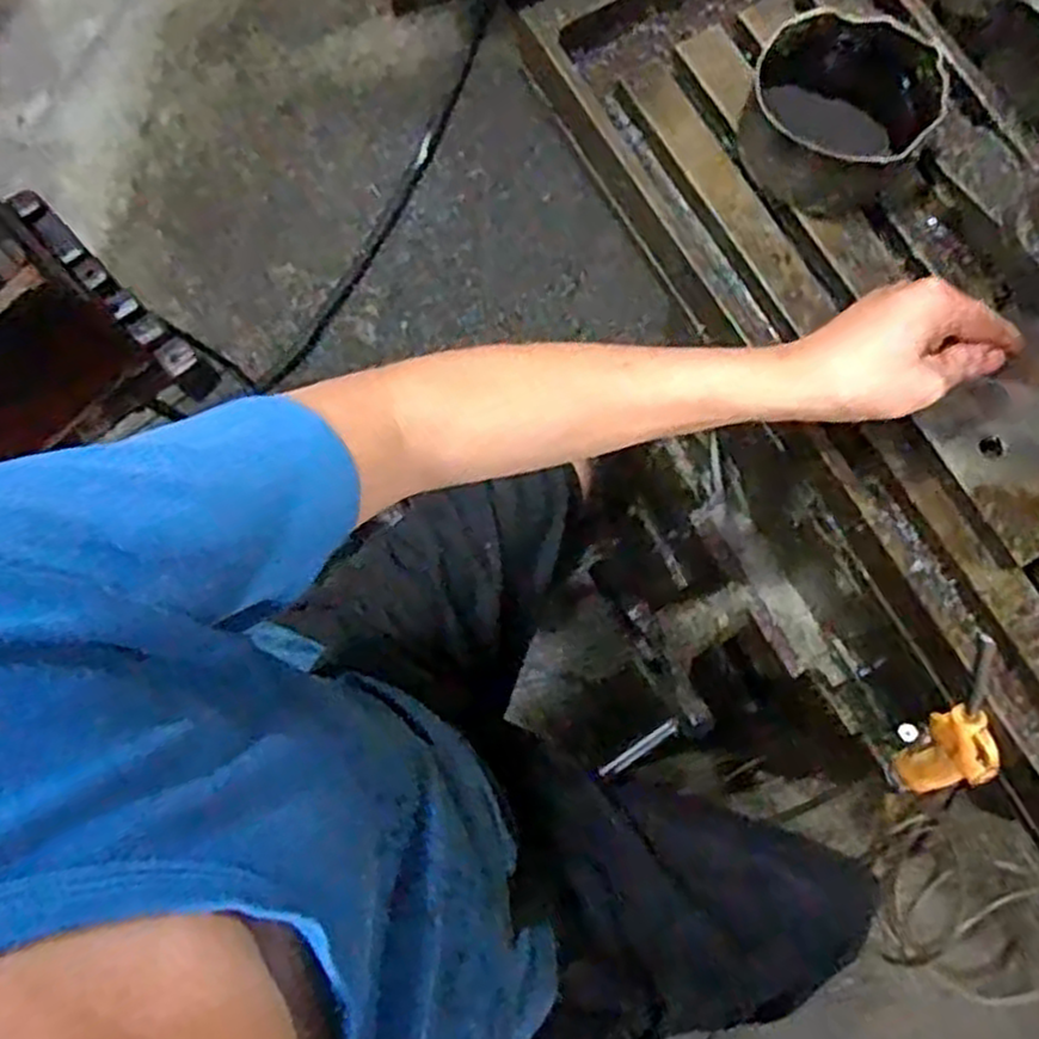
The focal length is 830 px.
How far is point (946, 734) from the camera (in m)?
0.480
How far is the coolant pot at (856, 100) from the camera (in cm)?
51.2
